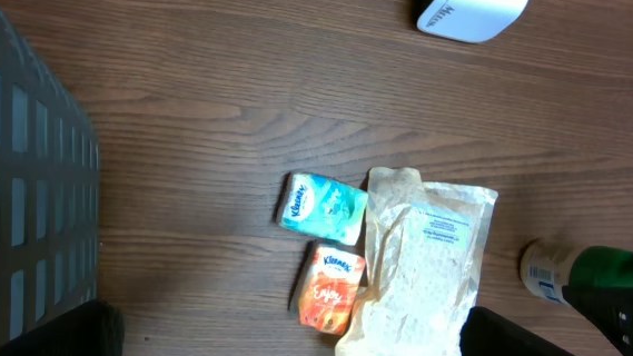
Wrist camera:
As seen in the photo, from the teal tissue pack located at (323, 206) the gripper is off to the left.
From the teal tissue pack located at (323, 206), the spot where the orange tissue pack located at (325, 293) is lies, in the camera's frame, 2 millimeters right, 80 millimeters down and 4 millimeters forward.
